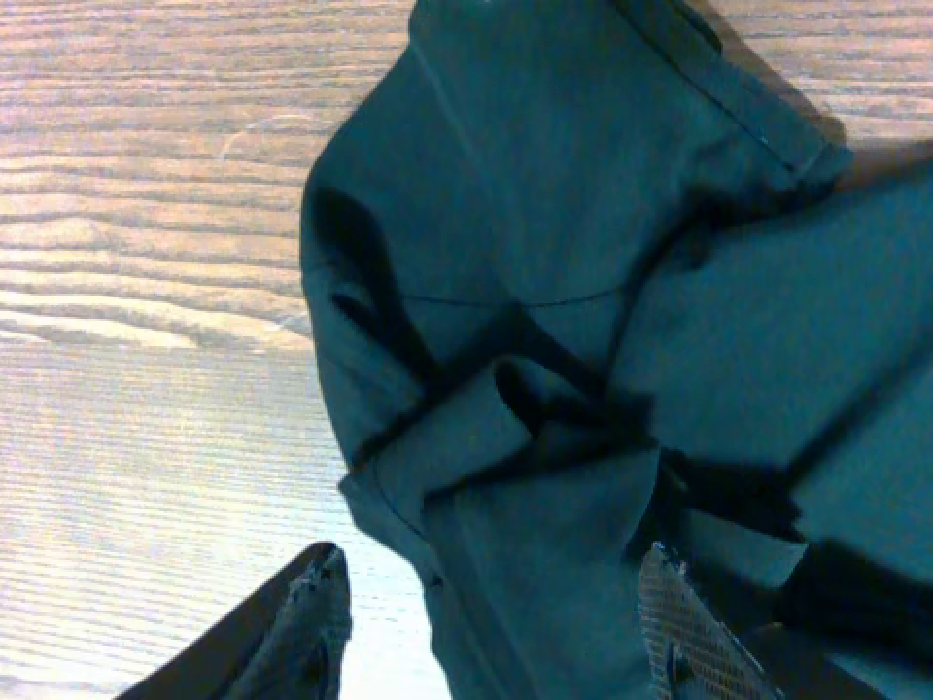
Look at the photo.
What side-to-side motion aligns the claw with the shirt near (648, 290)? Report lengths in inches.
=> Roughly 2.1 in to the right.
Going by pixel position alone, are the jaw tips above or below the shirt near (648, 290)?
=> In the picture, the jaw tips are below the shirt near (648, 290).
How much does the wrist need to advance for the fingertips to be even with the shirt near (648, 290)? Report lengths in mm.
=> About 140 mm, forward only.
